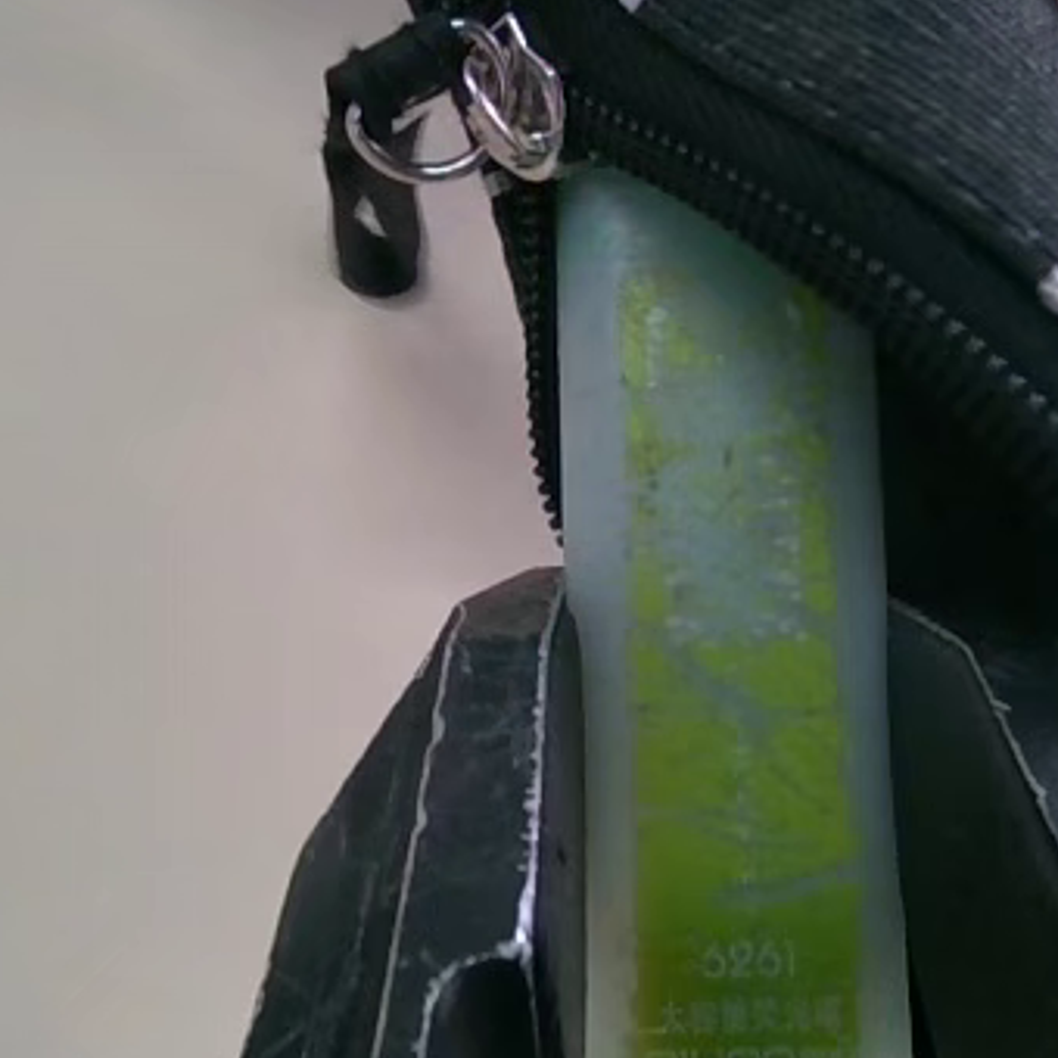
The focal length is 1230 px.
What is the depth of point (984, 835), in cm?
7.1
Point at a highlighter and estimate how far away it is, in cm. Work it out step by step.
Location: (723, 670)
Edge pixels: (582, 691), (884, 680)
Size in the image = √((884 - 582)² + (691 - 680)²) = 302 px
Actual size ≈ 2.1 cm
Depth = focal length × actual size / size in the image = 1230 × 2.1 / 302 = 8.6 cm
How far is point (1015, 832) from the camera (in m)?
0.066
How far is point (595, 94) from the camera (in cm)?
8.7
